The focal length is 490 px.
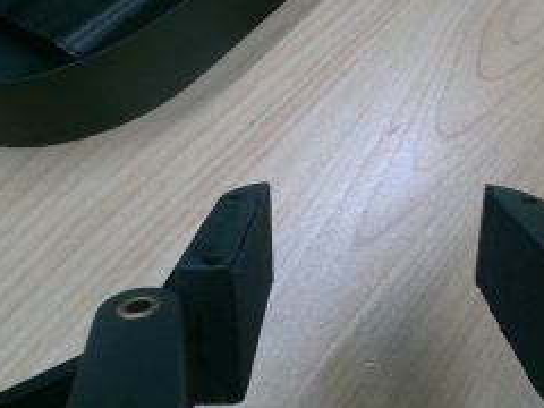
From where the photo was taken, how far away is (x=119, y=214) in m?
0.17

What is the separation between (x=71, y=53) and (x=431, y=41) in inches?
5.23

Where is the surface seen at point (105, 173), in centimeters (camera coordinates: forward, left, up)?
(17.9, 5.7, 1.1)

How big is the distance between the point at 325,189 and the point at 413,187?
2.7 centimetres

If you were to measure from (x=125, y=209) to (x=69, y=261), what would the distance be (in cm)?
2.3

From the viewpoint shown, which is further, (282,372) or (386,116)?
(386,116)

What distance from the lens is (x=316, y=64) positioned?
0.607ft

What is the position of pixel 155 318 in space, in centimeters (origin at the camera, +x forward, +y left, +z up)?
(6.8, 1.5, -1.5)

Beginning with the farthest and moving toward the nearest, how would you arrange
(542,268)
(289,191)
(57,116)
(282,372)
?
(57,116)
(289,191)
(282,372)
(542,268)

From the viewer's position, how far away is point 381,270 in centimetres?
13.5

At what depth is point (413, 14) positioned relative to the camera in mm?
188

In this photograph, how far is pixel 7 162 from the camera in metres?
0.19

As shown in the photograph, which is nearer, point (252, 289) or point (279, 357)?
point (252, 289)

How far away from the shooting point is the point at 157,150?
0.18m

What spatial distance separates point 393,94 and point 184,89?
0.262 ft

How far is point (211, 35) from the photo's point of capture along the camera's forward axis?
0.613 ft

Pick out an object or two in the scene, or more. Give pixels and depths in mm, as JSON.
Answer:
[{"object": "black oval tray", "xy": [75, 82], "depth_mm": 171}]

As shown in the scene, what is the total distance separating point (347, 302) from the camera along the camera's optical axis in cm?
13.3
